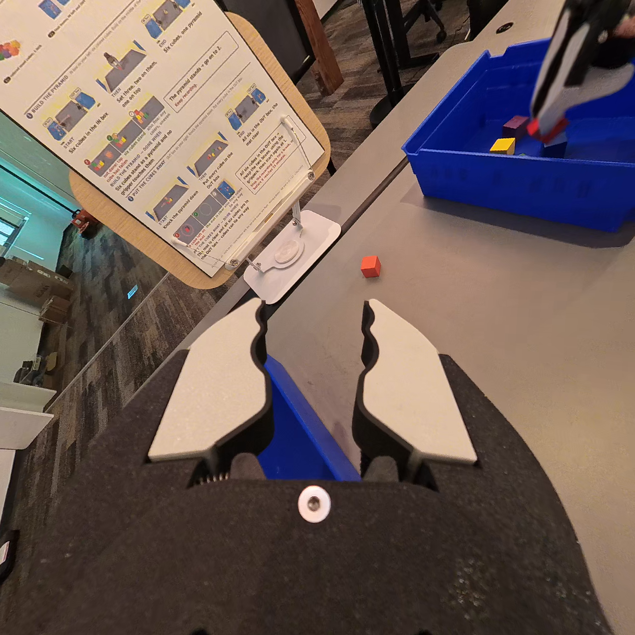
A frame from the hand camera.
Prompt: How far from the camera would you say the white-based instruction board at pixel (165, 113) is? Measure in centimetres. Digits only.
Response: 35.9

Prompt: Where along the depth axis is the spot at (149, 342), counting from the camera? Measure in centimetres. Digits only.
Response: 223.2

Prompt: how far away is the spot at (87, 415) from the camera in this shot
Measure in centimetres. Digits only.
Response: 220.6

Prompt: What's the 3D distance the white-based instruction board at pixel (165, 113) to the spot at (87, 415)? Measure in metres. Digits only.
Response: 2.738

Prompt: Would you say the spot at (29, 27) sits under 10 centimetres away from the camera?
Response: no

